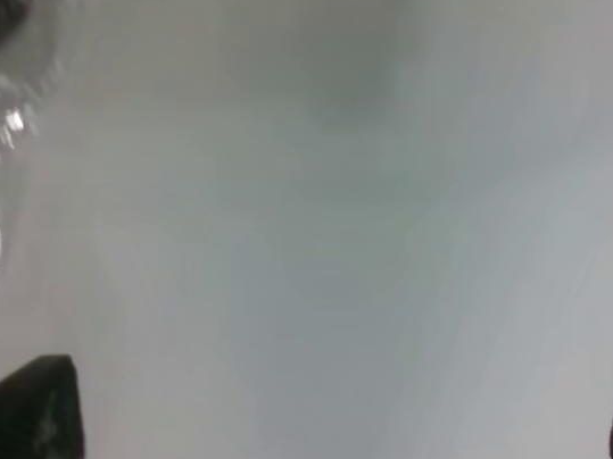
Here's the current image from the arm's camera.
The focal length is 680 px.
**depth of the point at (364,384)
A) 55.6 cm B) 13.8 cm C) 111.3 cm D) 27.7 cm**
D

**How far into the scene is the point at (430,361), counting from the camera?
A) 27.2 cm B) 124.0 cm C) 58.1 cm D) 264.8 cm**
A

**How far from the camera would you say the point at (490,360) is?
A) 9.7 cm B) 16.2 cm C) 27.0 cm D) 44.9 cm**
C

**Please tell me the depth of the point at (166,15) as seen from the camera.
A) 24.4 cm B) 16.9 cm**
A

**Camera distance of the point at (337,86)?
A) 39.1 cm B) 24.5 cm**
B

